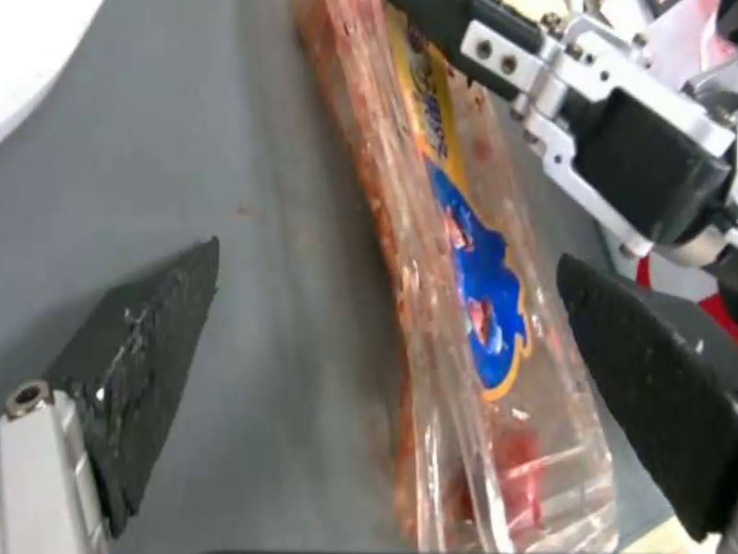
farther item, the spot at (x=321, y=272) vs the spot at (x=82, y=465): spot at (x=321, y=272)
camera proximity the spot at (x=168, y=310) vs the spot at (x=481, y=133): spot at (x=168, y=310)
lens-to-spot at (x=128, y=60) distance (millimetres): 125
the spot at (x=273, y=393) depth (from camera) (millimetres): 126
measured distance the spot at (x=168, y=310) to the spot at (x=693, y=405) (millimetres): 104
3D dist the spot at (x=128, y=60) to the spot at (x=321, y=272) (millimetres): 77
